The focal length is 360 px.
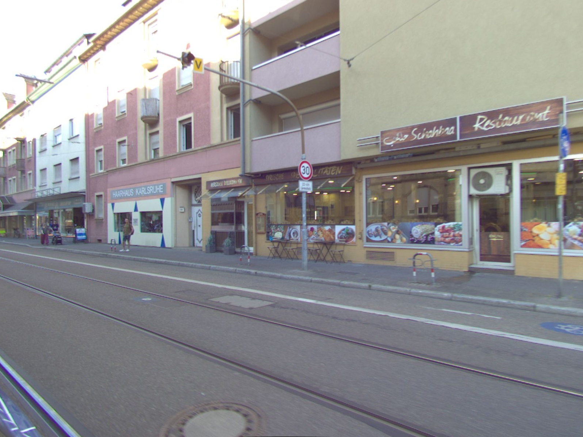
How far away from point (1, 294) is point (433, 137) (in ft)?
35.1

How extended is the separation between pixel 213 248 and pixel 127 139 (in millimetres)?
10764

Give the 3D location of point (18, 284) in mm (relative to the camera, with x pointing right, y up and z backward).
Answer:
(-7020, -1648, -9271)

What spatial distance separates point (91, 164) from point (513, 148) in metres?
27.1

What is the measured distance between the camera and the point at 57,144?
104 feet

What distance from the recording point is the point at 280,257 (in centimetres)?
1433

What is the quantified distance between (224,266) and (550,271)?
9.17 metres

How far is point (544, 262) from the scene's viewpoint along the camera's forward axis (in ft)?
28.8

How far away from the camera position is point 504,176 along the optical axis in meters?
9.35

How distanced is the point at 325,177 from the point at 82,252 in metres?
15.0

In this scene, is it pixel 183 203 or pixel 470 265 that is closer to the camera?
pixel 470 265

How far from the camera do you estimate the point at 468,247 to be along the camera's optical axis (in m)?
9.83

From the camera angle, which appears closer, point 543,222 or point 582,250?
point 582,250

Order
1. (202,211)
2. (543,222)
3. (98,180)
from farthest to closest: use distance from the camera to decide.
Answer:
(98,180)
(202,211)
(543,222)

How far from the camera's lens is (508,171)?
9373mm

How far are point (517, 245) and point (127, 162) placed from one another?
2124 cm

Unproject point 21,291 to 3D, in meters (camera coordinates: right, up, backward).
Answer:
(-6.07, -1.60, -8.09)

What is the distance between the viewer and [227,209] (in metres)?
16.4

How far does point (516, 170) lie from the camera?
959cm

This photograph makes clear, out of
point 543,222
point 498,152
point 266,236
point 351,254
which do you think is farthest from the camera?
point 266,236

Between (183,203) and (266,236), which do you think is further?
(183,203)

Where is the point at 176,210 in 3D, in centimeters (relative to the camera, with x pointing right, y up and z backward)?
(-624, 41, -1955)

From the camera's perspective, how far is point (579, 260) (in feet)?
27.5
